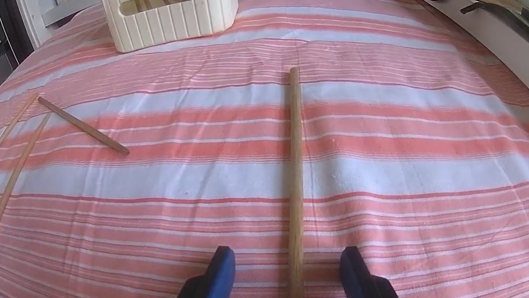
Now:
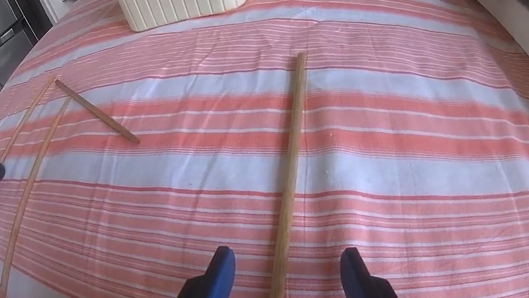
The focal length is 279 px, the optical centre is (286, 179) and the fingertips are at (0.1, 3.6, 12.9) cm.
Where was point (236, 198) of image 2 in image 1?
[238, 205]
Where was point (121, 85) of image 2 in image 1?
[108, 100]
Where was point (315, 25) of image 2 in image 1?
[304, 44]
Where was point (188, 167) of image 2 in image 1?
[183, 177]
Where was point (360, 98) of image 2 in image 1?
[356, 107]
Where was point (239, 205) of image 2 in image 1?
[242, 213]
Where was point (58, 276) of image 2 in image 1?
[34, 297]
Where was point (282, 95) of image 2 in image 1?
[278, 106]
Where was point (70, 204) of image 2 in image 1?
[51, 218]
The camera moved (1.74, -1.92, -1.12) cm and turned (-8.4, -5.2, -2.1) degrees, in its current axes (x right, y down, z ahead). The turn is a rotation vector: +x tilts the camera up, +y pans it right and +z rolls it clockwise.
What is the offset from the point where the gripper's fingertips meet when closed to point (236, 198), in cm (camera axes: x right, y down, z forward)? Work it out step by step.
In image 1: (238, 205)
Lens distortion: small
With the camera's turn undone = (238, 205) rotated by (8.4, 5.2, 2.1) degrees = (264, 163)
Shift in y = 163 − 198 = -35 px
Pixels from centre = 163 − 179 = -16 px
Depth = (focal length × move down − pixels from centre × move ahead) / shift = (279 × (-1.92) − (-16) × (-1.12)) / (-35) = (-535.68 − 17.92) / (-35) = -553.6 / (-35) = 15.8 cm
Right of the camera = (x − centre x) × depth / focal length = (236 − 286) × 15.8 / 279 = -2.8 cm
Down from the camera = (y − centre y) × depth / focal length = (198 − 179) × 15.8 / 279 = 1.1 cm
From the fingertips = (right, down, depth) − fingertips = (-2.8, 1.1, 15.8) − (0.1, 3.6, 12.9) = (-2.9, -2.5, 2.9) cm
Between the fingers? no
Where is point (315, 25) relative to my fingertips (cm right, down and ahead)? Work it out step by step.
In image 1: (304, 44)
Lens distortion: too large to triangulate
Estimated depth ≈ 24.5 cm
Right of the camera ≈ 2.9 cm
Down from the camera ≈ -15.3 cm
From the fingertips = (right, down, depth) − fingertips = (2.9, -15.3, 24.5) − (0.1, 3.6, 12.9) = (2.8, -18.9, 11.6) cm
Between the fingers? no
